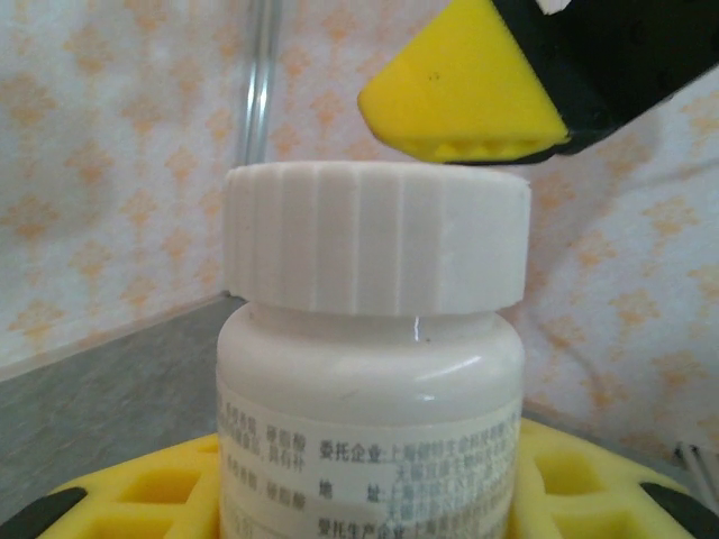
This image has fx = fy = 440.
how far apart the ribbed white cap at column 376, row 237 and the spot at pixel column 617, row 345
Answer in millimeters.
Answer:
Estimated: 657 millimeters.
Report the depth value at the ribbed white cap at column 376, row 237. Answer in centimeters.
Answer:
The camera is 4.5 centimeters from the ribbed white cap at column 376, row 237.
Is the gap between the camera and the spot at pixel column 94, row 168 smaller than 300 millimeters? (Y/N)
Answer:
N
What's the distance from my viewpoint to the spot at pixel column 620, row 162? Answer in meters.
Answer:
It's roughly 0.548 meters from the lens.
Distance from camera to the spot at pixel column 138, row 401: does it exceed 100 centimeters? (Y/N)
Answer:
N
